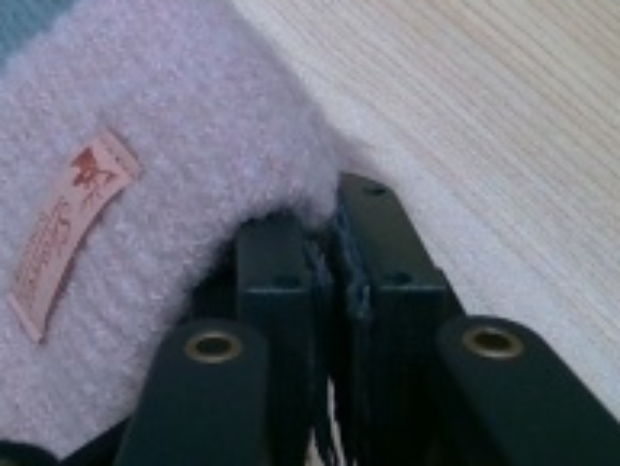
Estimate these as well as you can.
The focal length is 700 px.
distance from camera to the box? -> I don't see any box in this image.
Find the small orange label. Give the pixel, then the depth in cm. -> (72, 229), 9.4 centimeters
